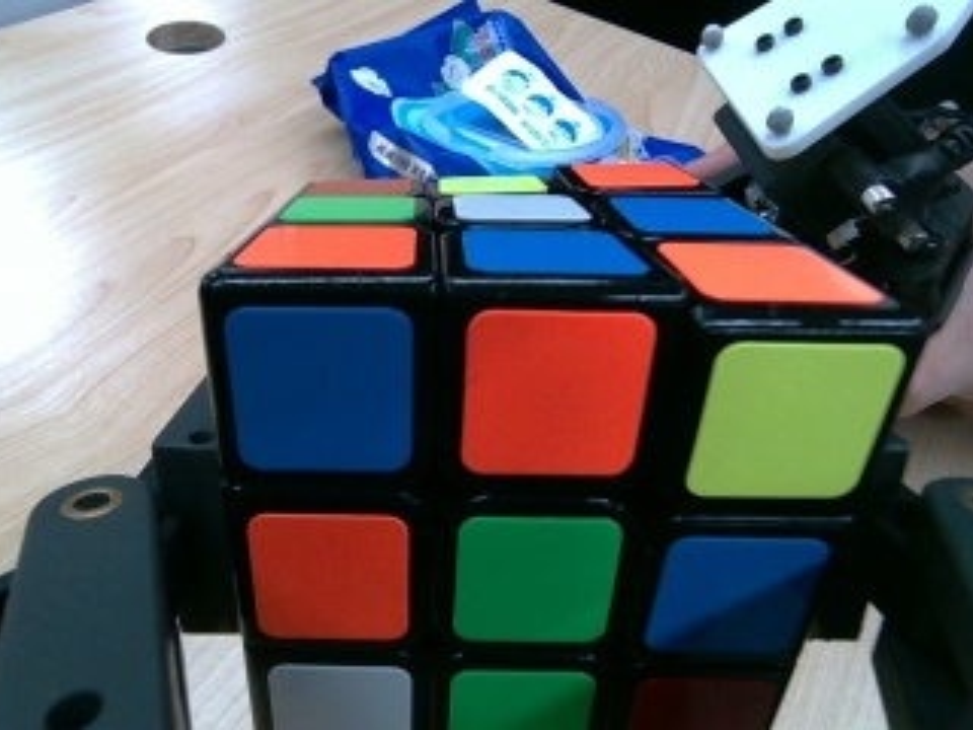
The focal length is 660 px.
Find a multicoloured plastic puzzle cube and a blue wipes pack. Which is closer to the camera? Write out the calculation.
Multicoloured plastic puzzle cube: at (557, 381), depth ≈ 6.1 cm
Blue wipes pack: at (454, 98), depth ≈ 33.3 cm
Compare the depths: 6.1 < 33.3
Closer to the camera: multicoloured plastic puzzle cube
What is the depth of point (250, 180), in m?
0.330
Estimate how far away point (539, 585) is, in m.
0.070
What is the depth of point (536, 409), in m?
0.063
